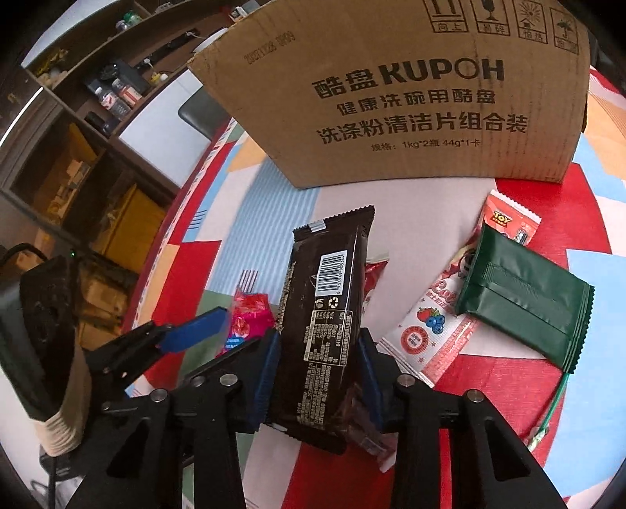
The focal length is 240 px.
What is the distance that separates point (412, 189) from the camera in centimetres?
15.7

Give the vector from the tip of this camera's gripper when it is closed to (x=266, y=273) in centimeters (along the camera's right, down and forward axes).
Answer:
(-4.1, -3.3, 6.1)

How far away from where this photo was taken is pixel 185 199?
34.6 centimetres

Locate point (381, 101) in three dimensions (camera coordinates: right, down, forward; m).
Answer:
(0.035, -0.092, 0.105)

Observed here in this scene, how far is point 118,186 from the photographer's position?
0.87 m

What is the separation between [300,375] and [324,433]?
31 millimetres

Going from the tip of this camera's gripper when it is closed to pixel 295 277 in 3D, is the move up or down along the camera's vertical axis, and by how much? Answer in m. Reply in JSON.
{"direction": "up", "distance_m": 0.032}

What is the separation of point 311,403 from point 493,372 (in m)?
0.09

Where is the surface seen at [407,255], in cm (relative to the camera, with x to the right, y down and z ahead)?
(5.6, -0.9, 14.1)

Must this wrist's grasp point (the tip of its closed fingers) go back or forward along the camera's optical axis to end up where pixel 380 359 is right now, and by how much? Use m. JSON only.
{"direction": "back", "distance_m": 0.040}

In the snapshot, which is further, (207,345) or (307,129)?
(207,345)

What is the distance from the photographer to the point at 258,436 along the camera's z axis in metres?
0.14

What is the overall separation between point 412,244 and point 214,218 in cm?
22.7

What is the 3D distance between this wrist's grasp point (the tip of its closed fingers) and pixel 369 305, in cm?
3.6

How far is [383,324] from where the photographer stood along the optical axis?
131 millimetres

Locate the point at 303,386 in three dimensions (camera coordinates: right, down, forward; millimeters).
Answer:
(-6, 55, 104)

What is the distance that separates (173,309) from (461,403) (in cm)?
27.8

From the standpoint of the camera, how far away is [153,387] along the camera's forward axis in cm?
20.9

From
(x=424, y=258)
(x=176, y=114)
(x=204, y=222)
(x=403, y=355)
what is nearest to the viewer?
(x=403, y=355)

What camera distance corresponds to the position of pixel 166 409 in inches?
2.20

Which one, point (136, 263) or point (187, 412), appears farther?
point (136, 263)

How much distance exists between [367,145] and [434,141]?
0.04 meters

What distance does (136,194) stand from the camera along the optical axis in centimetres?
79.6

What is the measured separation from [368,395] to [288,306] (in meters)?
0.06

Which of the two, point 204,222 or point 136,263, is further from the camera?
point 136,263

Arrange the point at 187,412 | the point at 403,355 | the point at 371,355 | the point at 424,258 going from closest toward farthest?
the point at 187,412
the point at 371,355
the point at 403,355
the point at 424,258

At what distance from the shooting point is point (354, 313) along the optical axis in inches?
4.19
